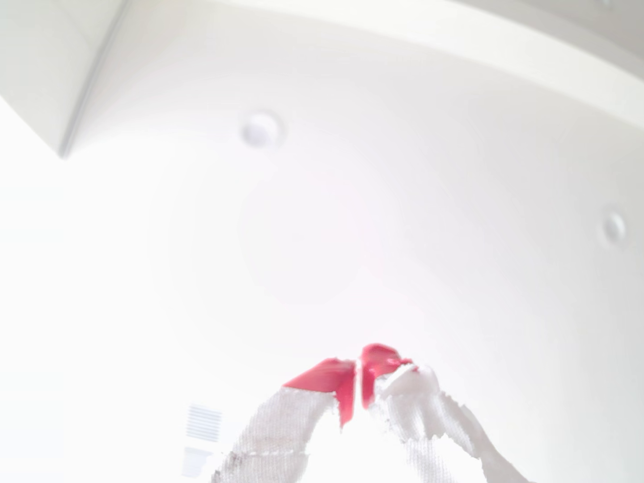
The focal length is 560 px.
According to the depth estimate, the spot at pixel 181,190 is 654 mm from the camera.
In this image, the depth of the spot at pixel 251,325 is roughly 640 mm.
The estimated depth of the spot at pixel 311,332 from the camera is 640 mm.
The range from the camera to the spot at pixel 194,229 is 650 mm.
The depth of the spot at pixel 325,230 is 652 mm.
